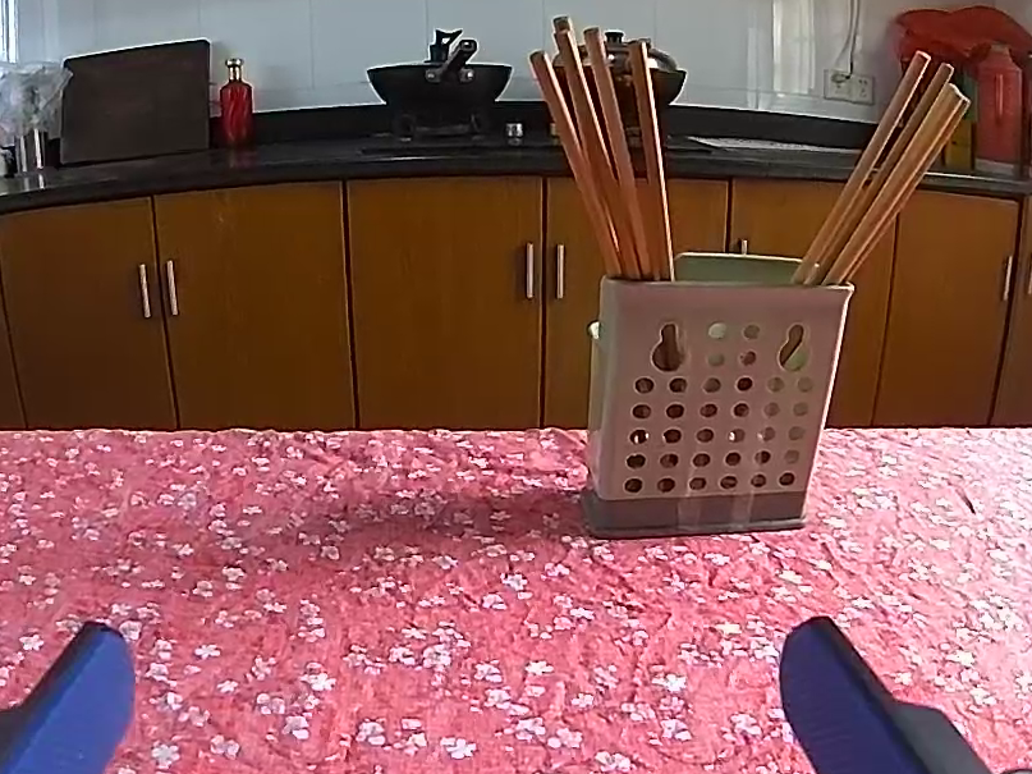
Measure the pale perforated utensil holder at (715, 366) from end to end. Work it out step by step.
Physical span ≈ 15.7 cm
Edge pixels: (709, 532), (726, 254)
Span in the image = √((726 - 709)² + (532 - 254)²) = 279 px
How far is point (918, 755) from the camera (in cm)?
7.1
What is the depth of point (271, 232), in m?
1.468
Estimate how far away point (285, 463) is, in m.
0.512
